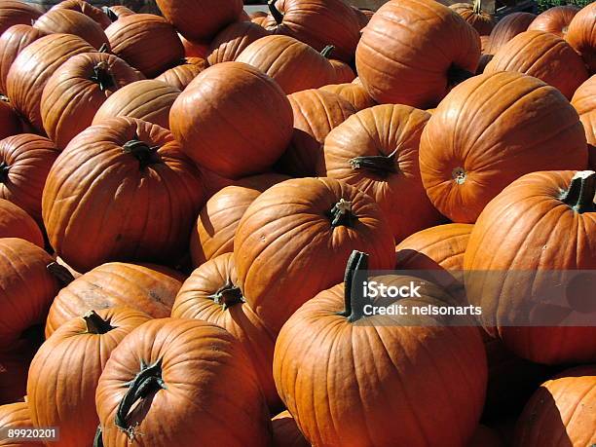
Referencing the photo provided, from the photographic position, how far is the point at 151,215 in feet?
11.0

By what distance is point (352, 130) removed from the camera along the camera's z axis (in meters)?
3.22

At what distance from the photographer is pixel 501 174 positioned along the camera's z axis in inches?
105

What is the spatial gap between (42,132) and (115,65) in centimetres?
80

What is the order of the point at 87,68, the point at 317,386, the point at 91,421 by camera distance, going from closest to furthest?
the point at 317,386 → the point at 91,421 → the point at 87,68

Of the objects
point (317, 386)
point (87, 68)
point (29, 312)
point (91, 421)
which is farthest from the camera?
point (87, 68)

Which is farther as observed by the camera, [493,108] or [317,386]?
[493,108]

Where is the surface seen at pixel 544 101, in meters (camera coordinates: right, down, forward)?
(0.96, -0.47, 2.67)

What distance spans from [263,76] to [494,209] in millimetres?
1590

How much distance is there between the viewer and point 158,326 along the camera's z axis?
231 centimetres

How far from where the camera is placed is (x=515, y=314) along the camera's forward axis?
2189 mm

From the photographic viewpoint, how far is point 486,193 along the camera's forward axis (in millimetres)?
2727

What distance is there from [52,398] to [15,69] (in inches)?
112

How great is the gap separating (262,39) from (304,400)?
9.43 ft

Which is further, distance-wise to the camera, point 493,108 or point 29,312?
point 29,312

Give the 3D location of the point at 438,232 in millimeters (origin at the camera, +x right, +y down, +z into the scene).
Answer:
(581, 36, 2842)

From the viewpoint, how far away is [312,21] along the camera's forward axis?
5.21m

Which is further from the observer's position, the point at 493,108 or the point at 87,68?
the point at 87,68

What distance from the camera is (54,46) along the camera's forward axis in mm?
4582

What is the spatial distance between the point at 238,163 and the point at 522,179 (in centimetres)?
151

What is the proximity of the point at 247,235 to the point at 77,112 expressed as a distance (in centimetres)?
197

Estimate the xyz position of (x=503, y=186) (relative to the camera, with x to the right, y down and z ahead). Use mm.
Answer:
(804, -144, 2686)

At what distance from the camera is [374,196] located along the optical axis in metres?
3.09
